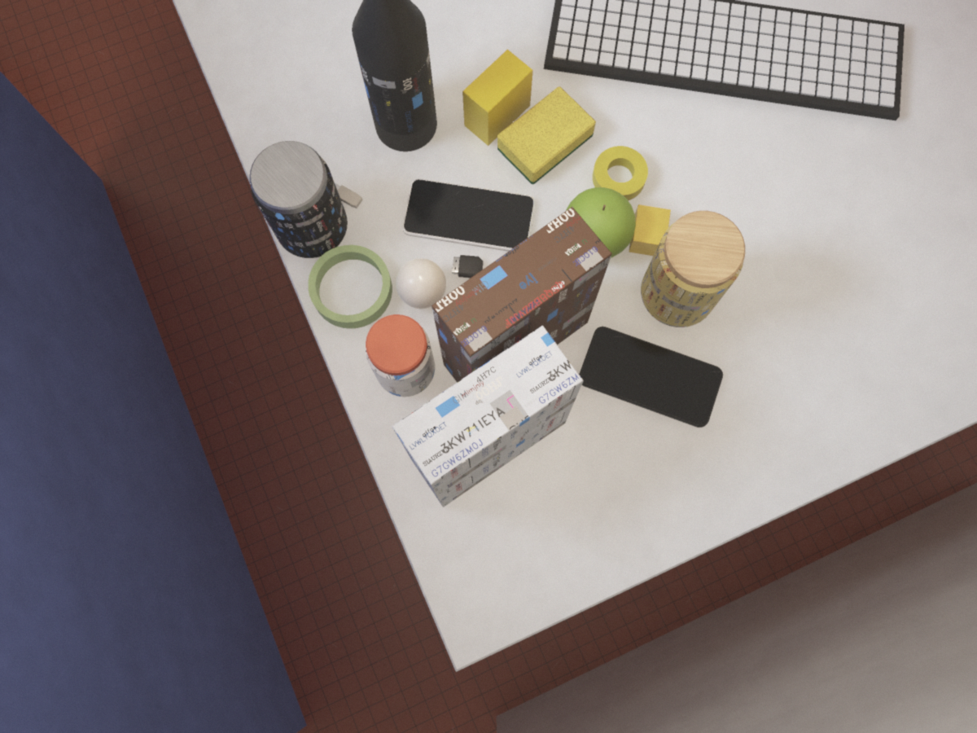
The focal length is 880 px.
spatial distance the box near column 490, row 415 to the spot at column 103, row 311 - 0.877 m
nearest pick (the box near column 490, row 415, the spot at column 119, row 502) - the box near column 490, row 415
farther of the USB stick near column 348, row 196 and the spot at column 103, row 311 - the spot at column 103, row 311
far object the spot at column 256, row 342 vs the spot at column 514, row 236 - the spot at column 256, row 342
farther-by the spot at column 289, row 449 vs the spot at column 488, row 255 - 0.602 m
